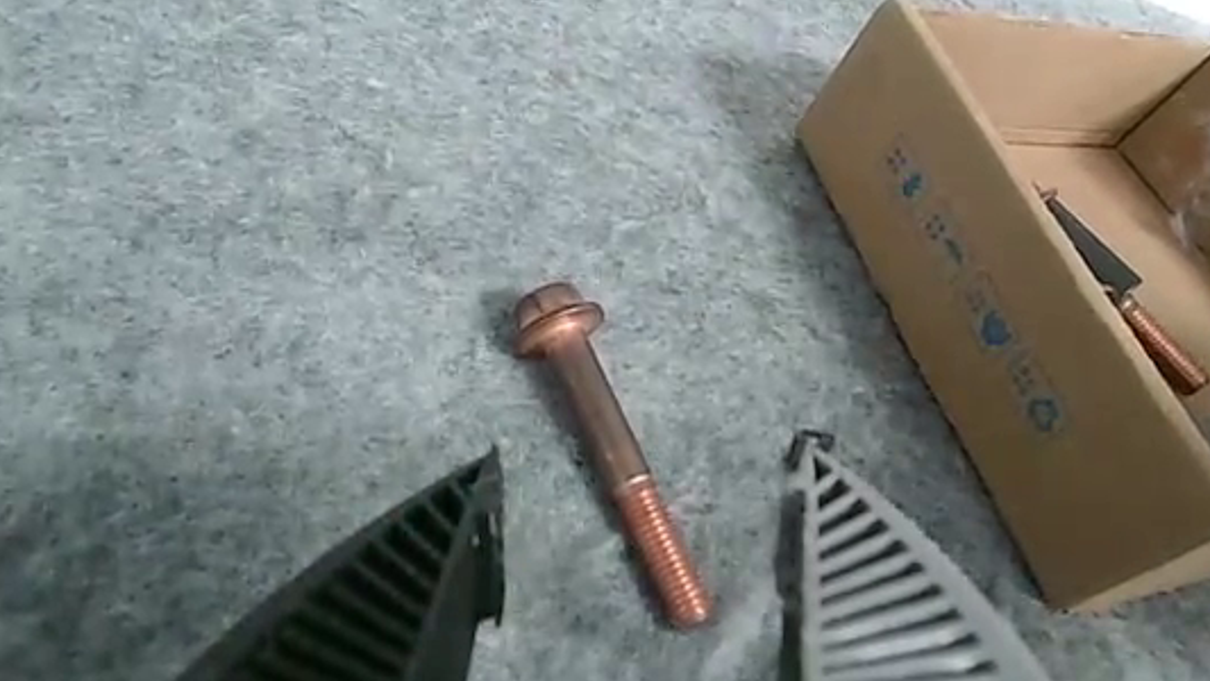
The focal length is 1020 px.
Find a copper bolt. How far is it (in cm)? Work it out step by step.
Position in the image: (614, 455)
Edge pixels: (541, 286), (669, 623)
Size in pixels = √((669 − 541)² + (623 − 286)²) = 360 px
Physical size ≈ 7.7 cm
Distance from the camera = focal length × physical size / size in pixels = 1020 × 7.7 / 360 = 21.8 cm
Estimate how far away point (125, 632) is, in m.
0.170
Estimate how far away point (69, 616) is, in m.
0.169
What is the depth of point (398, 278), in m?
0.237
